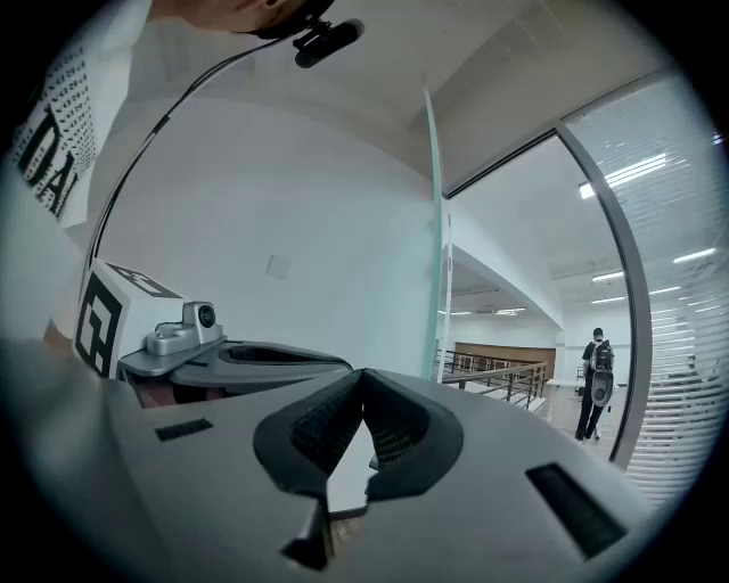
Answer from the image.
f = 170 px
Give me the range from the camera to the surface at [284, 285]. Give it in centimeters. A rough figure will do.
Approx. 64 centimeters
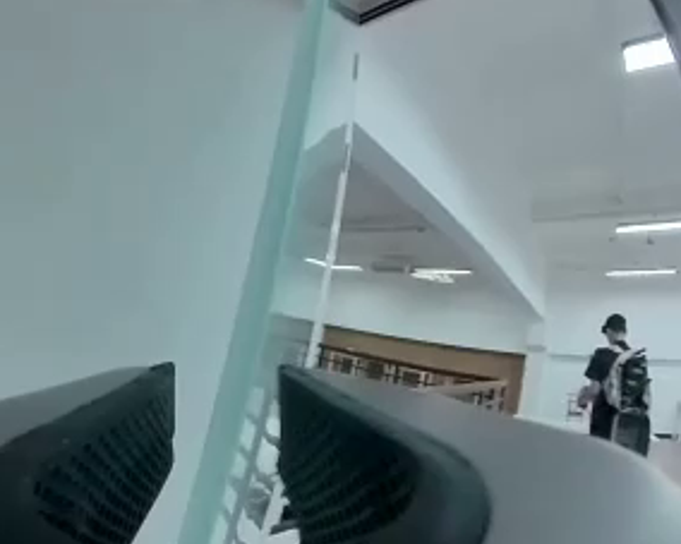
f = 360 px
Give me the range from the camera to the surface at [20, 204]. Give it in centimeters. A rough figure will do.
Approx. 41 centimeters
